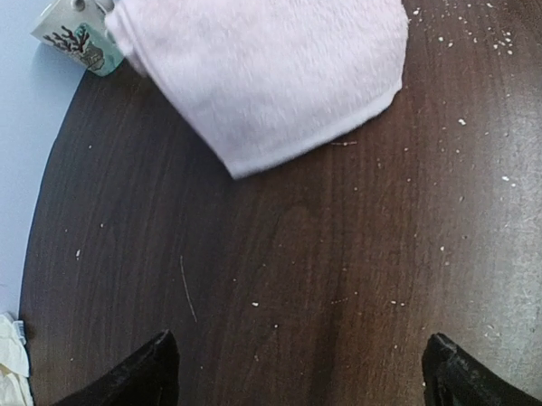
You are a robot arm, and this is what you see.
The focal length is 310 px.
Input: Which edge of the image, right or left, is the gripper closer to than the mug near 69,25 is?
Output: right
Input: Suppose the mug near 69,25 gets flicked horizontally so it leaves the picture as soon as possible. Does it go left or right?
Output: left
